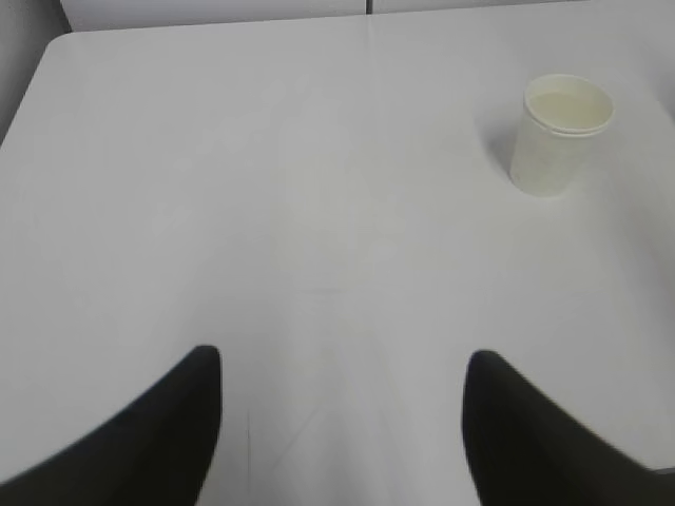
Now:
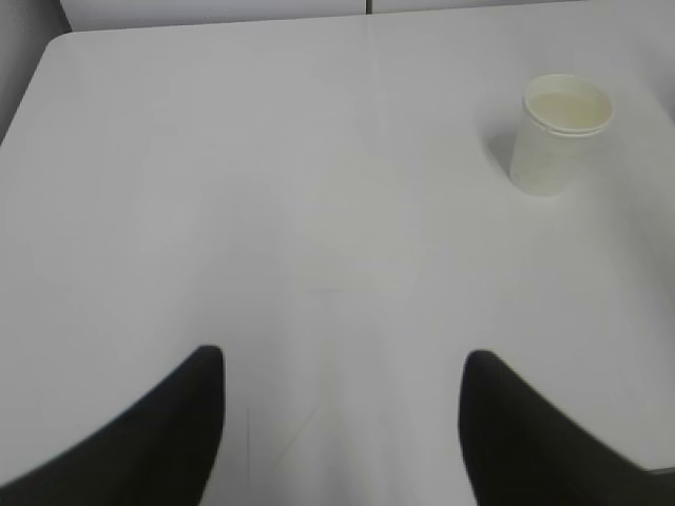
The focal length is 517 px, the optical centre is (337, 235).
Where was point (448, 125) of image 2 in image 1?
[449, 126]
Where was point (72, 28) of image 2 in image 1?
[72, 29]
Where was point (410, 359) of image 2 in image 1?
[411, 360]
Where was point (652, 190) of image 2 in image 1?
[653, 190]
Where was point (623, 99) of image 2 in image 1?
[624, 99]
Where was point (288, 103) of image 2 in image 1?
[288, 103]
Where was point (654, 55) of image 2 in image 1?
[655, 55]
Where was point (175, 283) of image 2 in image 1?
[175, 283]
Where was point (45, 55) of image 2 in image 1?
[45, 55]
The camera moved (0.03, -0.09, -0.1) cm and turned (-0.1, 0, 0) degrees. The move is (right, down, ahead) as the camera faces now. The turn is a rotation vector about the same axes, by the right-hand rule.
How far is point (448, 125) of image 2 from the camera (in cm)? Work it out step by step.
Match in image 1: (449, 126)
Lens distortion: small
Corrected for the turn = (449, 126) rotated by (0.1, 0, 0) degrees = (449, 125)
Parallax in x = 449 - 448 = 1 px, too small to triangulate
Depth: about 53.4 cm
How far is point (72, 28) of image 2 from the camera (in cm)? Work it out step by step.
Match in image 1: (72, 29)
Lens distortion: small
Corrected for the turn = (72, 29) rotated by (0.1, 0, 0) degrees = (72, 28)
Parallax in x = 72 - 72 = 0 px, too small to triangulate
Depth: about 75.5 cm
